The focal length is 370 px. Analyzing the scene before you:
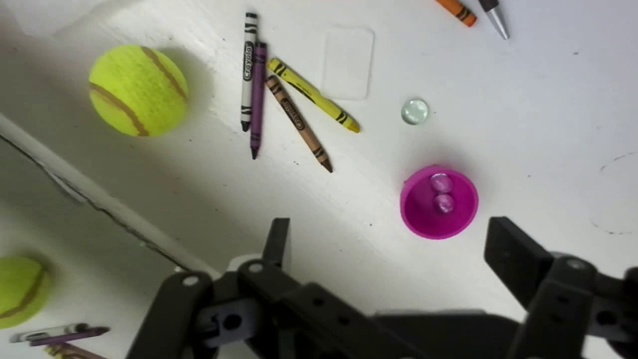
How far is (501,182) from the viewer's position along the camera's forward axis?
31.0cm

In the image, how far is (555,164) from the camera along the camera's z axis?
302mm

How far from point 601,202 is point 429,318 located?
0.302 m

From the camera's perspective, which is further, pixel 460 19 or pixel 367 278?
pixel 367 278

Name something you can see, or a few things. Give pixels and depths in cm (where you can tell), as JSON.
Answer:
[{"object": "bowl", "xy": [421, 207], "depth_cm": 31.4}, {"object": "clear square", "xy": [347, 62]}, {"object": "tennis ball", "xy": [139, 90], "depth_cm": 24.3}]

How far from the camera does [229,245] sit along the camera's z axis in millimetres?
349

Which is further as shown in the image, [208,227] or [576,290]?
[208,227]

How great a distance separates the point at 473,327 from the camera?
0.091 meters

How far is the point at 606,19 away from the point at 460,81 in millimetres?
106

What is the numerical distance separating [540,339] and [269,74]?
0.844ft

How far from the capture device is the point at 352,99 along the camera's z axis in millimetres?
292

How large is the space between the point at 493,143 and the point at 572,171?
0.237 ft

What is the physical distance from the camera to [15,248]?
37.4cm

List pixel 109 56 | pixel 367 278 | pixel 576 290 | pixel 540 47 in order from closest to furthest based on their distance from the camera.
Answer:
pixel 576 290 < pixel 109 56 < pixel 540 47 < pixel 367 278

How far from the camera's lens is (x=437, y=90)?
0.939ft

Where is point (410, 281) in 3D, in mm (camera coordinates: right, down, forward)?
(85, 96, 351)

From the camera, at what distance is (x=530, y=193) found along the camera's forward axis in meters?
0.312

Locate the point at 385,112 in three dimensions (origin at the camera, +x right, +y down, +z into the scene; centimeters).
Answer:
(5.1, -5.6, 29.4)
